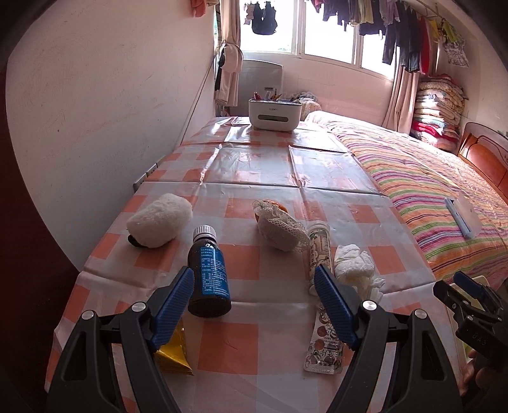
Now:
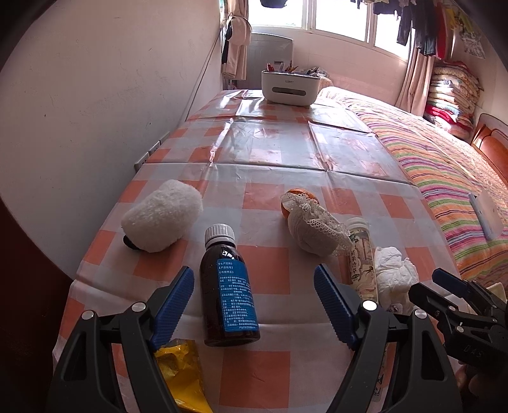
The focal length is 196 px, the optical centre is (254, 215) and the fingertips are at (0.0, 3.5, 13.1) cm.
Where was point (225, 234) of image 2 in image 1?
[208, 232]
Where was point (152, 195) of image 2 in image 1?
[152, 204]
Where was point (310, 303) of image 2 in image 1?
[276, 287]
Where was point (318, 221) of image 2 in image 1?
[278, 220]
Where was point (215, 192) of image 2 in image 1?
[203, 205]
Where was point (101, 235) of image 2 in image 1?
[107, 237]
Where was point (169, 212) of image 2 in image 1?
[166, 215]
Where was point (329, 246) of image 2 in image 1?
[291, 241]
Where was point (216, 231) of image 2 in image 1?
[201, 229]
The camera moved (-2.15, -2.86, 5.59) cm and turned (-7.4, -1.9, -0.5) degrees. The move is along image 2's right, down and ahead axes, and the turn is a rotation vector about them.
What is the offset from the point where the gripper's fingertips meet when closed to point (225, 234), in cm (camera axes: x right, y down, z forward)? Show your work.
Same point in image 1: (208, 232)
Lens distortion: small
Corrected for the turn = (208, 232) rotated by (7.4, 1.9, 0.5) degrees = (215, 206)
Parallax in y = 206 - 234 = -28 px
Pixels from centre = 206 - 215 = -9 px
Depth = (focal length * move down - pixels from centre * move ahead) / parallax = (196 * (-2.86) - (-9) * 5.59) / (-28) = (-560.56 - (-50.31)) / (-28) = -510.25 / (-28) = 18.2 cm
Right of the camera = (x - centre x) * depth / focal length = (225 - 254) * 18.2 / 196 = -2.7 cm
Down from the camera = (y - centre y) * depth / focal length = (234 - 215) * 18.2 / 196 = 1.8 cm
Offset = (right, down, depth) - fingertips = (-2.7, 1.8, 18.2) - (0.0, 3.5, 13.1) = (-2.7, -1.7, 5.1) cm
If I closed now, would that point be between the fingertips? no
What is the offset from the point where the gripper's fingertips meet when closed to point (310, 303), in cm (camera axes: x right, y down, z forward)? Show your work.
Same point in image 1: (276, 287)
Lens distortion: too large to triangulate
Estimated depth ~ 16.7 cm
Right of the camera ~ 5.4 cm
Down from the camera ~ 8.4 cm
Offset = (right, down, depth) - fingertips = (5.4, 8.4, 16.7) - (0.0, 3.5, 13.1) = (5.4, 4.9, 3.6) cm
If I closed now, would that point be between the fingertips? no
